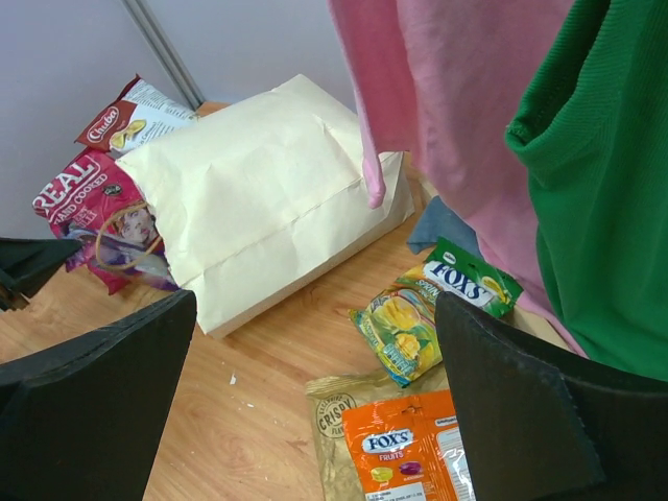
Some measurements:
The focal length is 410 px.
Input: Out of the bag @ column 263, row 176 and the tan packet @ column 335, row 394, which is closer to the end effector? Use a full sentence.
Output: Out of the bag @ column 263, row 176 and the tan packet @ column 335, row 394, the TCP is closer to the tan packet.
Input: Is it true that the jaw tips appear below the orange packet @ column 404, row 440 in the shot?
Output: No.
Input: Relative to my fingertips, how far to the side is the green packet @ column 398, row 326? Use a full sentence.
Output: Compared with the fingertips, the green packet @ column 398, row 326 sits off to the side by 7.4 cm right.
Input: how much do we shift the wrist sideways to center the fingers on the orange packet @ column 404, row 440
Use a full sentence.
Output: Measured sideways from the fingers, the position of the orange packet @ column 404, row 440 is 6.8 cm right.
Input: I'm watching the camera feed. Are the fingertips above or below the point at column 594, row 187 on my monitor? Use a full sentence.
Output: In the picture, the fingertips are below the point at column 594, row 187.
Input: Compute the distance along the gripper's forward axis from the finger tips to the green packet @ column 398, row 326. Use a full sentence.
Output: To be level with the green packet @ column 398, row 326, the gripper must still advance 12.4 cm.
